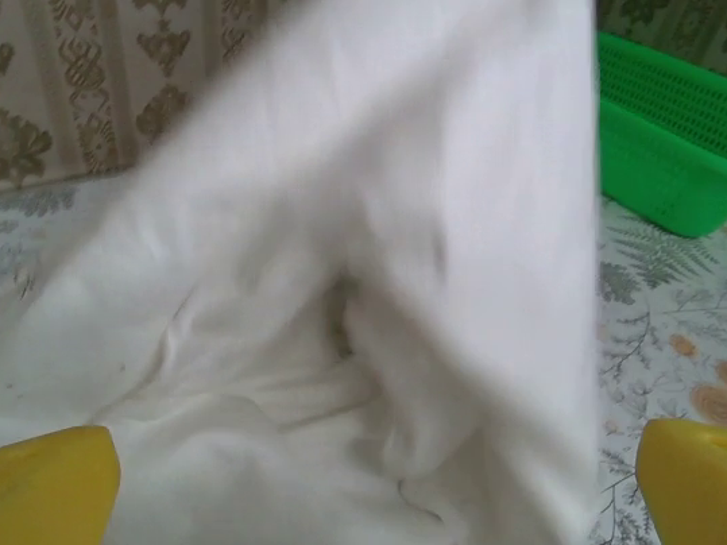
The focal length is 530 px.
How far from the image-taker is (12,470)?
76 mm

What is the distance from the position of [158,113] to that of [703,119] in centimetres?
62.6

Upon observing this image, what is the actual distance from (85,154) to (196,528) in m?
0.368

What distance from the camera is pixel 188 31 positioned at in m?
0.467

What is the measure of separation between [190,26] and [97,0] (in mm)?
80

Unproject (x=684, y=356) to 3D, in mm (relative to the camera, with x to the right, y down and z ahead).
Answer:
(238, 62, 387)

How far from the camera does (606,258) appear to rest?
470 mm

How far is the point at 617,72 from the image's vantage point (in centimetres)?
69.5

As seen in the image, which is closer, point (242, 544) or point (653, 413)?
point (242, 544)

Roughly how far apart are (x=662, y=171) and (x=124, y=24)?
496mm

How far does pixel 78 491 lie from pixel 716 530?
9.7 cm

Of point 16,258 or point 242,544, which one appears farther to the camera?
point 16,258

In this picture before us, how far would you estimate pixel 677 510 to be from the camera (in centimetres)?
8.5

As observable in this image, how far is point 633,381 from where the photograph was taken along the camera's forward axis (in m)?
0.361

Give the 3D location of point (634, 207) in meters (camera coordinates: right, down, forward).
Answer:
(0.279, -0.068, 0.534)

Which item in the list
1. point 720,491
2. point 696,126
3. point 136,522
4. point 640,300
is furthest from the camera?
point 696,126

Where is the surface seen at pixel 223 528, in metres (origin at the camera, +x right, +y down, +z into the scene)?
(-0.065, 0.117, 0.245)

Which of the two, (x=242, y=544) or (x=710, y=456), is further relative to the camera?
(x=242, y=544)

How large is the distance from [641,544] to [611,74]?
0.623m

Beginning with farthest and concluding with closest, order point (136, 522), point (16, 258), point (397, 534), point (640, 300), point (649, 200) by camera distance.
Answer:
point (649, 200) > point (640, 300) > point (16, 258) > point (397, 534) > point (136, 522)

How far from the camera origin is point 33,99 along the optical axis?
0.422m

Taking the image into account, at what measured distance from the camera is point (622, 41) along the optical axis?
0.679 metres

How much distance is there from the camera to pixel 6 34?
0.386 meters
